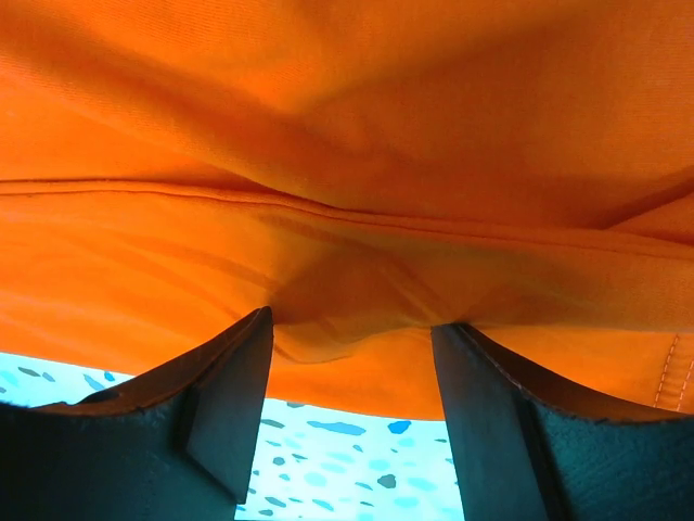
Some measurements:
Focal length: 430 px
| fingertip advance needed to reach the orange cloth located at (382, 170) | 0.5 inches. |
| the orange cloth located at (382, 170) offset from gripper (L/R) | Right 0.3 inches. |
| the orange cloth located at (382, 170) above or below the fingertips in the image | Above. |
